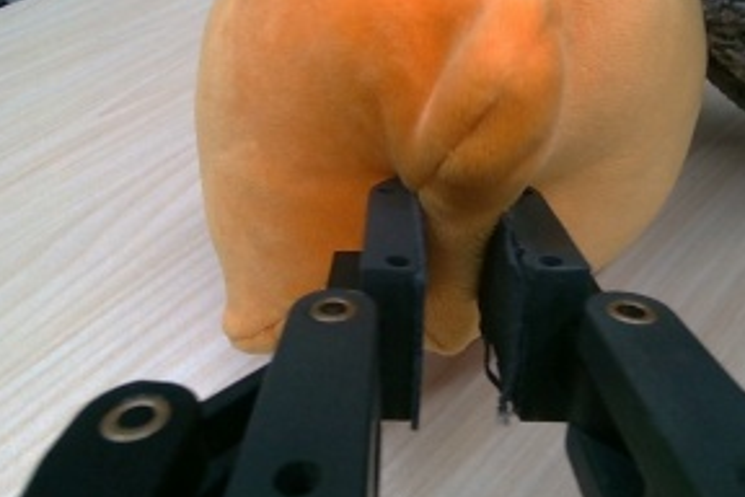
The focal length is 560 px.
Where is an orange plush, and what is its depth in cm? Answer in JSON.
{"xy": [453, 32], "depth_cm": 9.6}
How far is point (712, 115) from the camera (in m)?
0.217
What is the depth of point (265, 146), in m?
0.099
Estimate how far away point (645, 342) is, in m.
0.062
